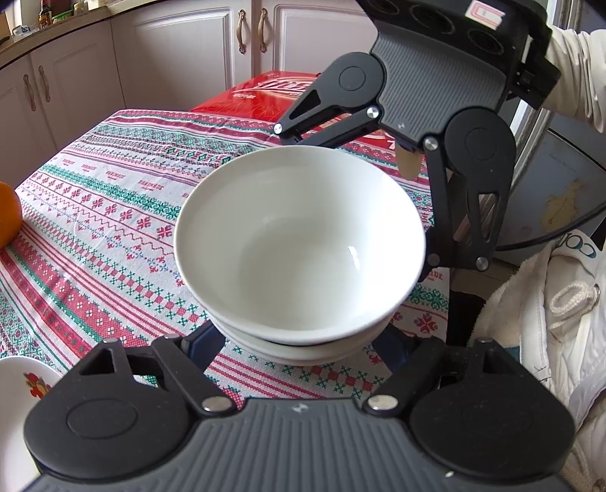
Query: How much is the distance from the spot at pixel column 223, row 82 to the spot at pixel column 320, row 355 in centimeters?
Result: 91.9
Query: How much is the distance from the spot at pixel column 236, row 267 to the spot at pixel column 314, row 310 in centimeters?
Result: 4.6
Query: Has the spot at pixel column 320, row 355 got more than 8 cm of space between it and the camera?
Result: Yes.
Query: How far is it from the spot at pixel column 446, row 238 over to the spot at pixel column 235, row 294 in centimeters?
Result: 11.2
